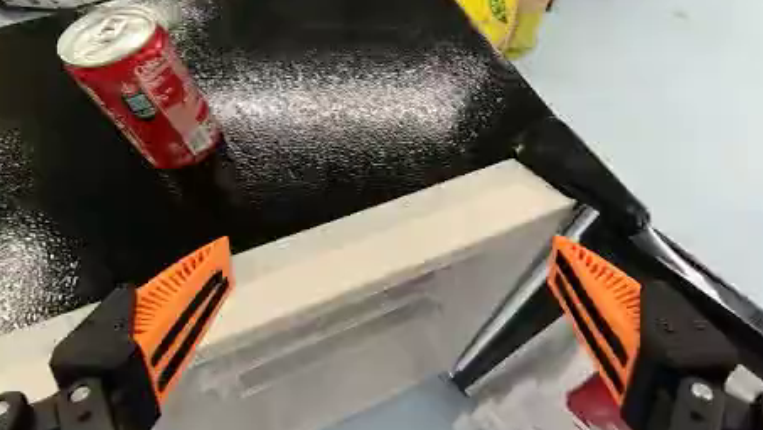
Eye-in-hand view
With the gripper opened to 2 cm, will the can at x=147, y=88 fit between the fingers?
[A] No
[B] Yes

[A]

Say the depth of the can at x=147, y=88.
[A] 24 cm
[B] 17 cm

[A]

